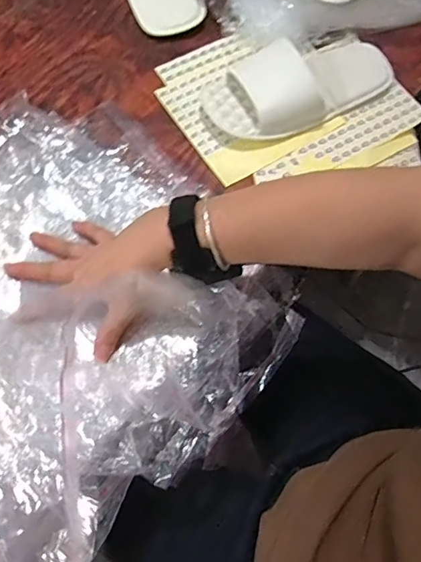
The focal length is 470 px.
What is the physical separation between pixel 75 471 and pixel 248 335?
20.3cm

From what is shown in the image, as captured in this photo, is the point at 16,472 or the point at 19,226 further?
the point at 19,226

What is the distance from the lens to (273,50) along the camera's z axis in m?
0.535

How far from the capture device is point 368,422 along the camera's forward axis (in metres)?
0.513

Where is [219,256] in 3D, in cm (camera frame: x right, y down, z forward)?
(0.8, -1.9, 39.1)

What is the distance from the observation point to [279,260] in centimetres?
39.4

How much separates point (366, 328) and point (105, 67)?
83.8 centimetres

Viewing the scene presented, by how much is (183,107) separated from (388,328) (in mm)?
790

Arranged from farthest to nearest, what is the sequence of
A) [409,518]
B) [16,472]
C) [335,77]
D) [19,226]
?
[335,77] → [19,226] → [16,472] → [409,518]

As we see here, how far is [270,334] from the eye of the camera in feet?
1.484

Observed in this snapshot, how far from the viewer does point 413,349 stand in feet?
3.648

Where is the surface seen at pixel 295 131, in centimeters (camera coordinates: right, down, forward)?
(9.7, -16.8, 54.7)

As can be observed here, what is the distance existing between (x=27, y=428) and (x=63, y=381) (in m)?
0.051

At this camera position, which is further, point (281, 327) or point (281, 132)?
point (281, 132)

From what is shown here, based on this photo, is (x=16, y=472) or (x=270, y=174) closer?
(x=16, y=472)

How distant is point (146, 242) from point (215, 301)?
91mm

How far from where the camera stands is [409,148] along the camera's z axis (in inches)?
22.30

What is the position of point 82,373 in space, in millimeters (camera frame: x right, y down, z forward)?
(-119, 87, 442)

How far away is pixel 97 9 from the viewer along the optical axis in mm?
645

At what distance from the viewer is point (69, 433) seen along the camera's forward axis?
0.420 meters

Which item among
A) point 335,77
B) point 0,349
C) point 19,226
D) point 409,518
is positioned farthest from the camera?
point 335,77

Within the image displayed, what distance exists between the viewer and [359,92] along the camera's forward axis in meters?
0.574

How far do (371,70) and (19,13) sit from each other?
0.446 m
